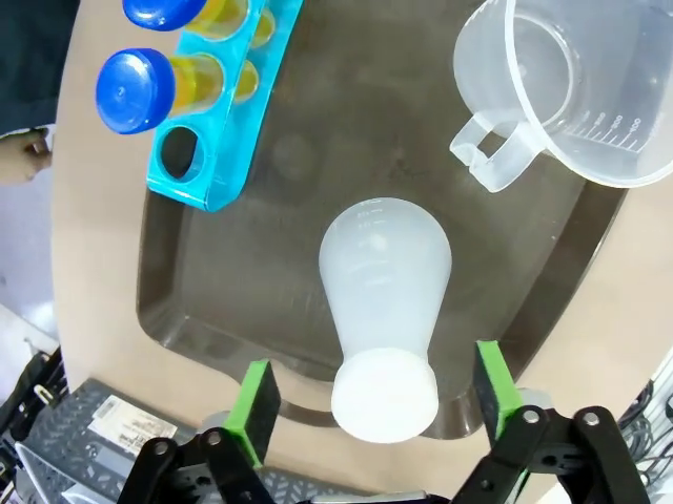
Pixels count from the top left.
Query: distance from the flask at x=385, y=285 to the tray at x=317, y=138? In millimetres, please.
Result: 110 millimeters
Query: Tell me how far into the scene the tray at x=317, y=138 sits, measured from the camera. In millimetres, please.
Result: 227 millimeters
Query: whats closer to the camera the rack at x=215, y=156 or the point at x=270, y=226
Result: The rack at x=215, y=156
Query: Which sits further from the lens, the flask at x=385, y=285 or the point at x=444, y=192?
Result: The point at x=444, y=192
